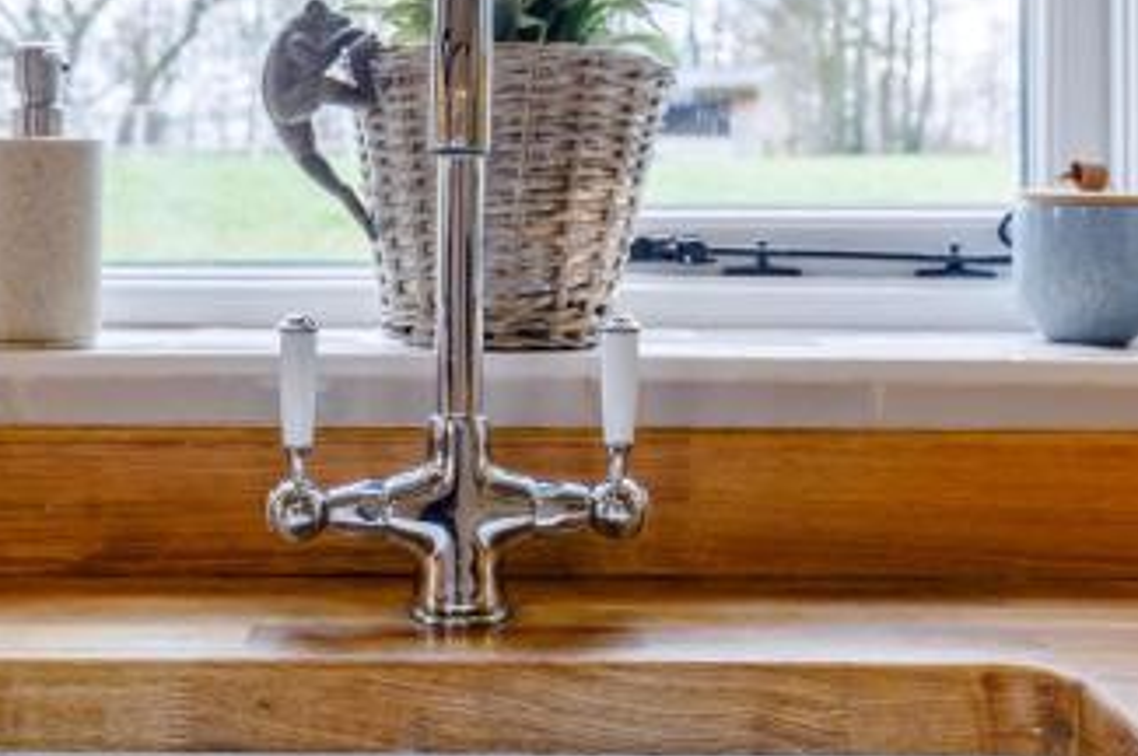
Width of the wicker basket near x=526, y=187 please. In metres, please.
0.19 m
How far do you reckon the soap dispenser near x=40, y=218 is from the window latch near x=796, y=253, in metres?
0.49 m
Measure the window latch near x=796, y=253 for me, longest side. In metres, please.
0.24 m
